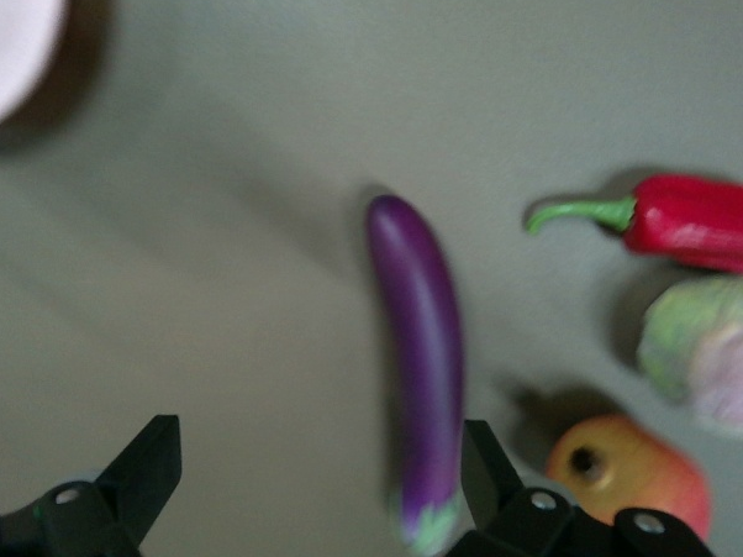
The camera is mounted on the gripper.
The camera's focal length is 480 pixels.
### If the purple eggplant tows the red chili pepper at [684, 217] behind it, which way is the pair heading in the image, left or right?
Left

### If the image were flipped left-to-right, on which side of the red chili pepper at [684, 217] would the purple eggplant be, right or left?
Right

